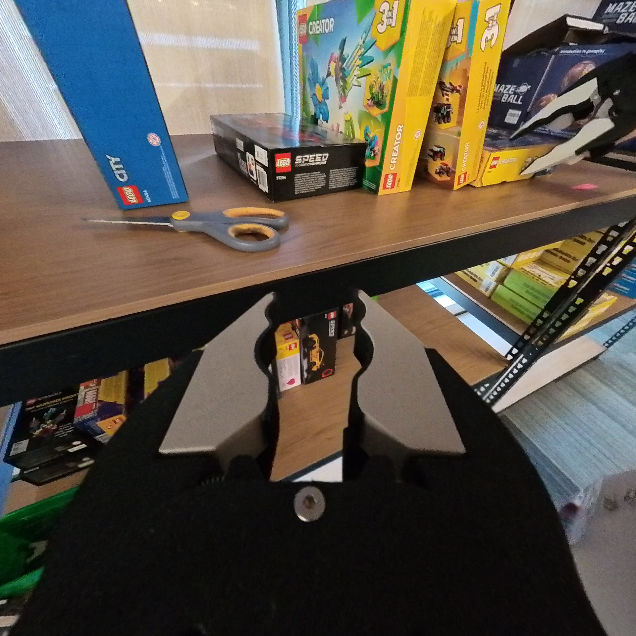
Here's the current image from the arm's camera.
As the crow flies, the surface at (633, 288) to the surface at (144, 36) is 173.1 cm.
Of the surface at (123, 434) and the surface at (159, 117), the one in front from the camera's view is the surface at (123, 434).
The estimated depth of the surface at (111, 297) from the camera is 19.6 cm.
